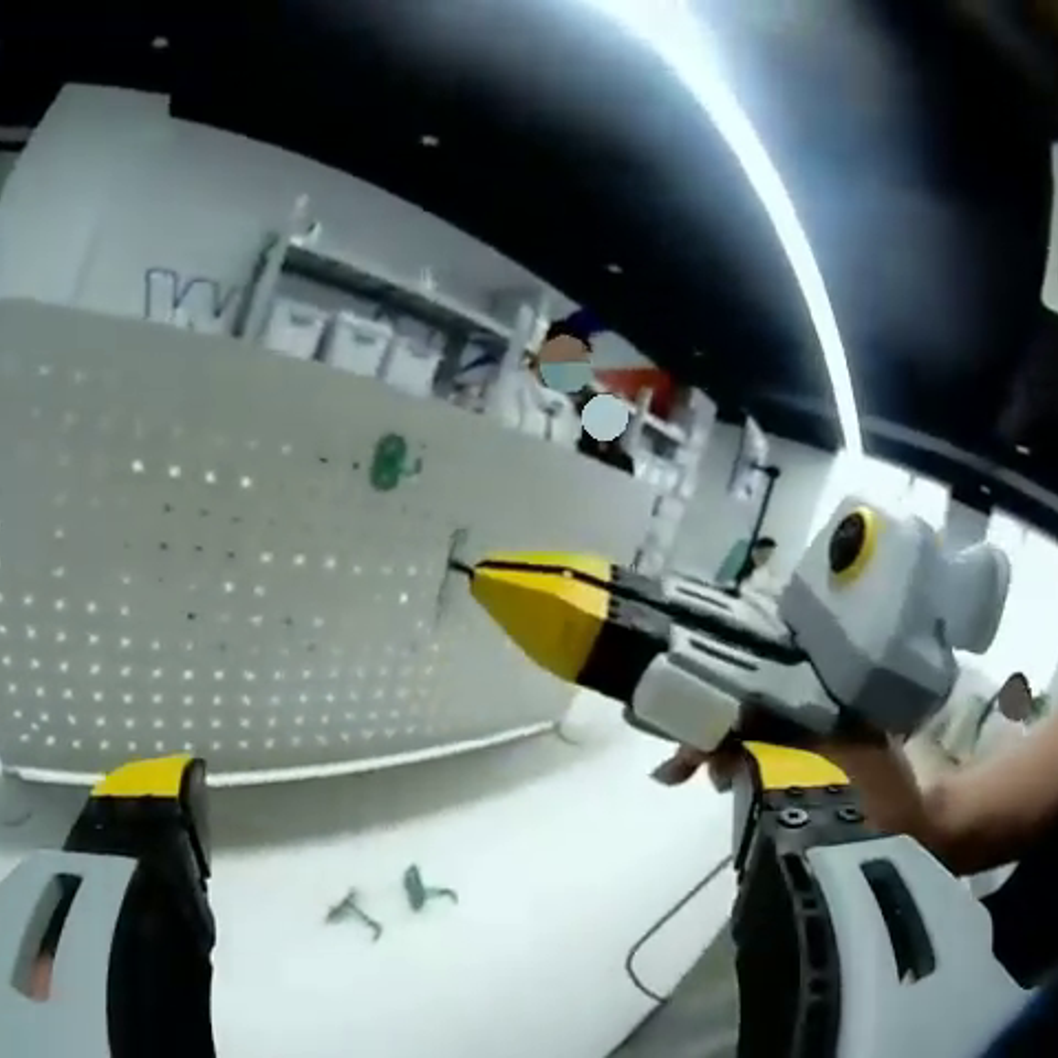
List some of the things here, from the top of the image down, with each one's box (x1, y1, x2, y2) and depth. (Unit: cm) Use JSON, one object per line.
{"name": "white storage bin", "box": [262, 298, 331, 359], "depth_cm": 191.9}
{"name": "white storage bin", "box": [320, 311, 392, 377], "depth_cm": 211.4}
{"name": "white storage bin", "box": [384, 337, 441, 397], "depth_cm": 238.2}
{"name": "green plastic hook", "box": [368, 432, 423, 492], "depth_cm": 35.0}
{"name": "green plastic hook", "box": [403, 866, 458, 910], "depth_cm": 30.0}

